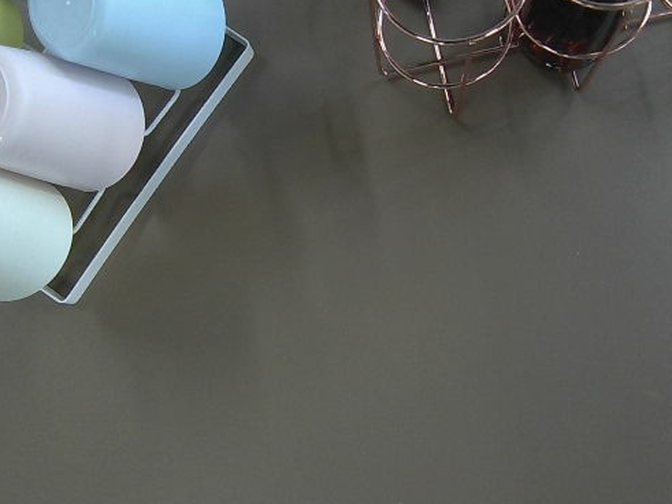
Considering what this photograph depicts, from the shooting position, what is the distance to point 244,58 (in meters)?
0.465

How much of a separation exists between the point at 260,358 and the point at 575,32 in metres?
0.291

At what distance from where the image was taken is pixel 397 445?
418 mm

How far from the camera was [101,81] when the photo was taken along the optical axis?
1.147 ft

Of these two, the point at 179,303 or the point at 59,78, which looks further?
the point at 179,303

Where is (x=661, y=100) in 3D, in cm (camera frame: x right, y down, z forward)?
(22.5, -10.5, 43.0)

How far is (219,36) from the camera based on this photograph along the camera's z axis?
0.372 meters

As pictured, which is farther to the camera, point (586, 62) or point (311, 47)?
point (311, 47)

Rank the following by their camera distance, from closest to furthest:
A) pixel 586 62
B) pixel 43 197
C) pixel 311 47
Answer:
pixel 43 197, pixel 586 62, pixel 311 47

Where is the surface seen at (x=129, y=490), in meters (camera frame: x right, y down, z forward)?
(-0.138, 0.160, 0.434)

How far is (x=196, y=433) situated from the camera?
0.435 meters

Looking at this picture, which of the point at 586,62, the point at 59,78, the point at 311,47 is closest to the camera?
the point at 59,78

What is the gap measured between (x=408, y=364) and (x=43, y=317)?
0.851ft

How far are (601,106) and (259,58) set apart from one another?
24.7 cm

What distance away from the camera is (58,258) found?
1.215ft

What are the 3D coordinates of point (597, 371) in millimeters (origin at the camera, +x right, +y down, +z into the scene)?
(170, 78, 409)

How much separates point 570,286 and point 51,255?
0.321 meters

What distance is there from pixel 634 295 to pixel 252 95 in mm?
299

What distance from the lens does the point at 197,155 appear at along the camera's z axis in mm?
464

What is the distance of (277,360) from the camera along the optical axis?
43.5 cm

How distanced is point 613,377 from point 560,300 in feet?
0.193

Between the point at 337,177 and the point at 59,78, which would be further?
the point at 337,177

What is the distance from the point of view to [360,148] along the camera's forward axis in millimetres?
450
